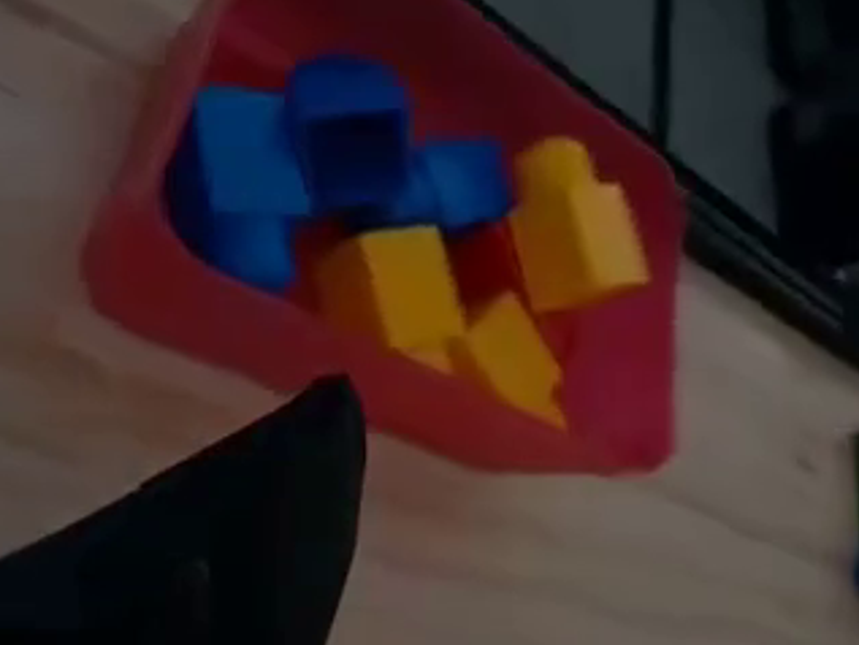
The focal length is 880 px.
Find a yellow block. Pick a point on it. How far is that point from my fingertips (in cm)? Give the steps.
Where the fingertips would meet: pixel (642, 410), depth ~ 11.0 cm
Yellow block: pixel (575, 234), depth ~ 30.1 cm
Ahead = object depth - fingertip depth = 30.1 - 11.0 = 19.1 cm
Right of the fingertips ~ -0.5 cm
Down from the fingertips ~ -2.7 cm
Straight-line distance = sqrt(ahead**2 + right**2 + down**2) = sqrt(19.1**2 + (-0.5)**2 + (-2.7)**2) = 19.3 cm
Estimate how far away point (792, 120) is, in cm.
266.8
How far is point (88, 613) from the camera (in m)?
0.051
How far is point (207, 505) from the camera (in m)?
0.067
